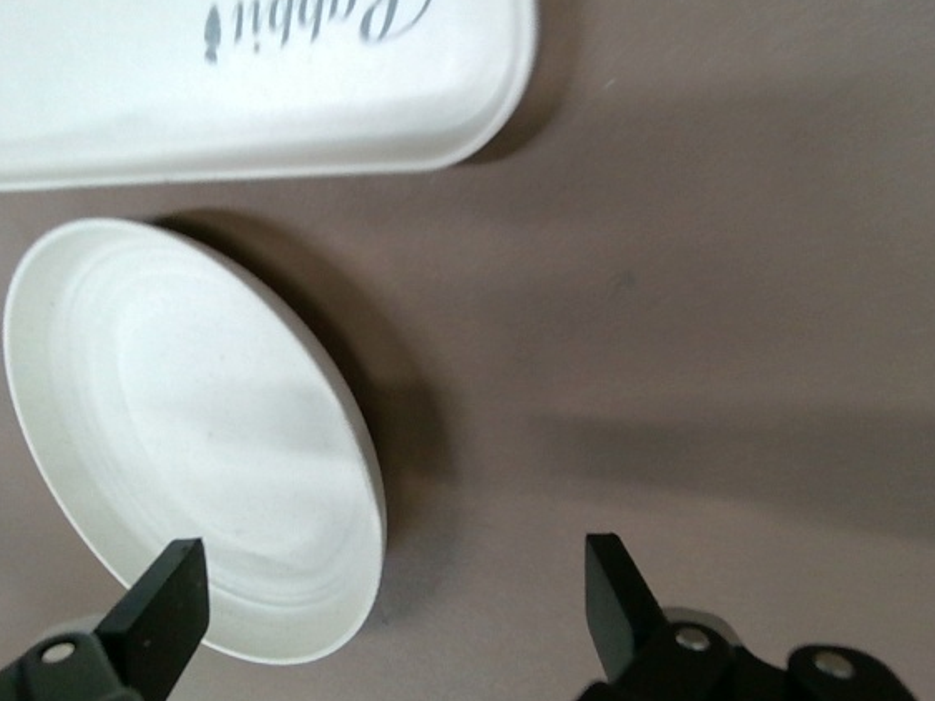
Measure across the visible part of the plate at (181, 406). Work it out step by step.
True size ≈ 18.9 cm
Edges: (43, 238), (352, 635)
Apparent size = √((352 − 43)² + (635 − 238)²) = 503 px
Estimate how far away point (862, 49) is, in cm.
13.4
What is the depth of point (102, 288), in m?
0.267
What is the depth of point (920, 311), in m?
0.146
